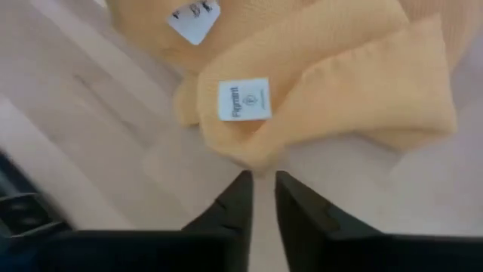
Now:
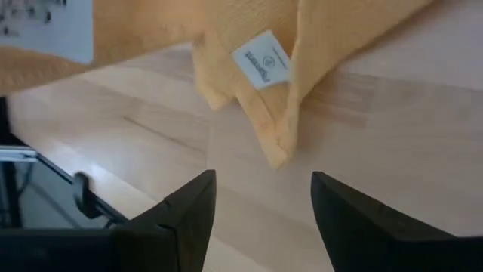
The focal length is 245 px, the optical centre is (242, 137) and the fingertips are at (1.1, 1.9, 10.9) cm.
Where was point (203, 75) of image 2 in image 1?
[184, 96]
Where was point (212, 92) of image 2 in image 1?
[182, 111]
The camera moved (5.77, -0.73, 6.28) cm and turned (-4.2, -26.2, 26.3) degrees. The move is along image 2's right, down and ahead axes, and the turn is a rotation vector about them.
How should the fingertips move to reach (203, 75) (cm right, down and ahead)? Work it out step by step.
Same point in image 1: (184, 96)
Lens distortion: small
Without the rotation = (184, 96) rotated by (4.2, 26.2, -26.3) degrees = (278, 83)
Disparity in x = 278 − 203 = 75 px
Pixels from centre = 278 − 242 = 36 px
Depth = (focal length × move right − pixels from centre × move ahead) / disparity = (245 × 5.77 − 36 × 6.28) / 75 = (1413.65 − 226.08) / 75 = 1187.57 / 75 = 15.8 cm
Right of the camera = (x − centre x) × depth / focal length = (203 − 242) × 15.8 / 245 = -2.5 cm
Down from the camera = (y − centre y) × depth / focal length = (75 − 137) × 15.8 / 245 = -4.0 cm
Offset = (right, down, depth) − fingertips = (-2.5, -4.0, 15.8) − (1.1, 1.9, 10.9) = (-3.6, -5.9, 4.9) cm
Between the fingers? no
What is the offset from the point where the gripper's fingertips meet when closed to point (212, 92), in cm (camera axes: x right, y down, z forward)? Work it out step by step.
Same point in image 1: (182, 111)
Lens distortion: small
Without the rotation = (182, 111) rotated by (4.2, 26.2, -26.3) degrees = (283, 97)
Disparity in x = 283 − 212 = 71 px
Pixels from centre = 283 − 242 = 41 px
Depth = (focal length × move right − pixels from centre × move ahead) / disparity = (245 × 5.77 − 41 × 6.28) / 71 = (1413.65 − 257.48) / 71 = 1156.17 / 71 = 16.3 cm
Right of the camera = (x − centre x) × depth / focal length = (212 − 242) × 16.3 / 245 = -2.0 cm
Down from the camera = (y − centre y) × depth / focal length = (92 − 137) × 16.3 / 245 = -3.0 cm
Offset = (right, down, depth) − fingertips = (-2.0, -3.0, 16.3) − (1.1, 1.9, 10.9) = (-3.1, -4.9, 5.4) cm
Between the fingers? no
